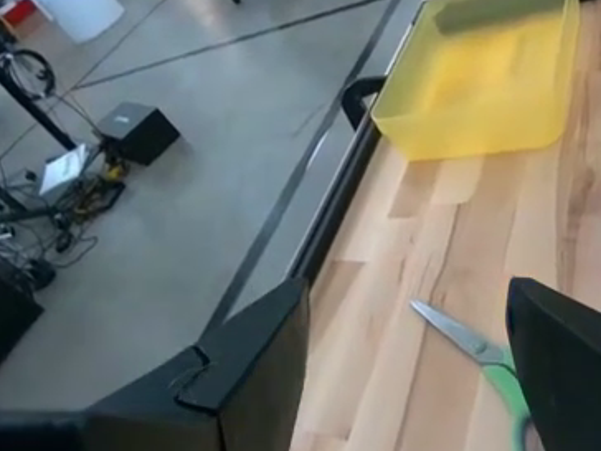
the depth at the spot at pixel [35, 334]? Round it. Tell me briefly.
=> Roughly 8 ft from the viewpoint.
Estimate the distance from the camera to the spot at pixel [106, 94]. Round it. Tell me briefly.
=> Roughly 15 ft from the viewpoint.
Estimate the distance from the camera to the spot at pixel [344, 126]. Round it. Tell me briefly.
=> The depth is 8 ft.
Could you tell me how far apart the spot at pixel [230, 47] and the spot at pixel [98, 146] really are? Round it. Tell me briefly.
=> Estimated: 4 ft.
Give me the depth of the spot at pixel [250, 242]. Round it. Tell me briefly.
=> I'd say 7 ft.
For the spot at pixel [98, 146] and the spot at pixel [588, 346], whose distance to the camera is larger? Tell me briefly.
=> The spot at pixel [98, 146] is farther.
From this vantage point, how far off is the spot at pixel [230, 47]? Round it. Tell me briefly.
=> The camera is 13 ft from the spot at pixel [230, 47].
